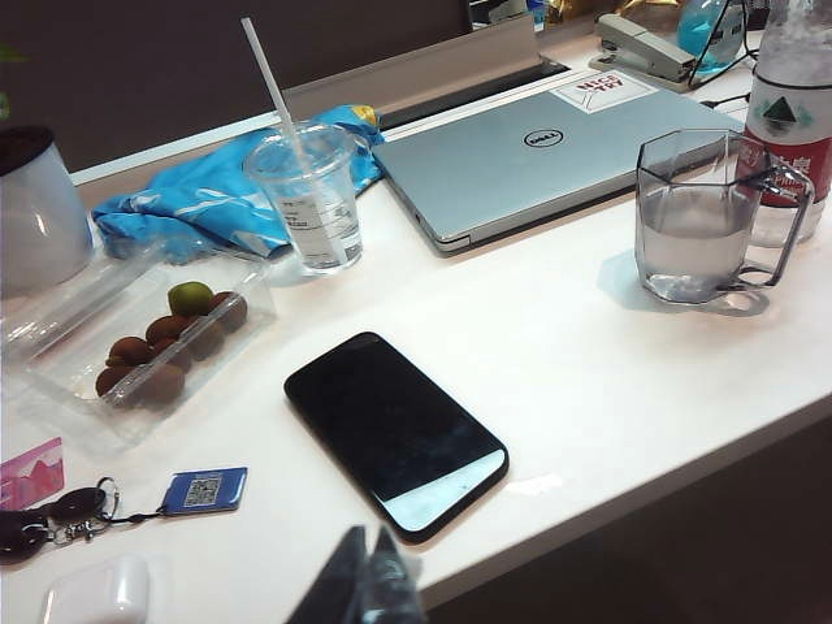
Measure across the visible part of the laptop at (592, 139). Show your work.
True size ≈ 32.8 cm
Edge pixels: (405, 203), (700, 104)
Size in pixels = √((700 - 405)² + (203 - 104)²) = 311 px
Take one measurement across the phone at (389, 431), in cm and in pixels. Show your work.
True size ≈ 8.1 cm
Edge pixels: (346, 468), (441, 388)
Size in pixels = √((441 - 346)² + (468 - 388)²) = 124 px
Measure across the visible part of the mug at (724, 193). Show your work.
True size ≈ 11.2 cm
Edge pixels: (722, 294), (726, 130)
Size in pixels = √((726 - 722)² + (294 - 130)²) = 164 px
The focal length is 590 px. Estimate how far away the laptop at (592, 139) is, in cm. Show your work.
Distance from the camera = focal length · true size / size in pixels = 590 · 32.8 / 311 = 62.2 cm
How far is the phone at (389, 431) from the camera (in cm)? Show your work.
Distance from the camera = focal length · true size / size in pixels = 590 · 8.1 / 124 = 38.5 cm
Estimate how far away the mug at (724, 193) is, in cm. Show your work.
Distance from the camera = focal length · true size / size in pixels = 590 · 11.2 / 164 = 40.3 cm
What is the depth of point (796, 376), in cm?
36.8
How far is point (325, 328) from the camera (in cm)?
48.2
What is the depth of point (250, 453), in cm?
39.6
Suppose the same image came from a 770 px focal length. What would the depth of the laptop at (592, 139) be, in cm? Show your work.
Distance from the camera = focal length · true size / size in pixels = 770 · 32.8 / 311 = 81.2 cm
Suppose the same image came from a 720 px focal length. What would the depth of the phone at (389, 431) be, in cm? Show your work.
Distance from the camera = focal length · true size / size in pixels = 720 · 8.1 / 124 = 47.0 cm
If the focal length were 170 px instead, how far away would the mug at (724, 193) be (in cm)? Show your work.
Distance from the camera = focal length · true size / size in pixels = 170 · 11.2 / 164 = 11.6 cm
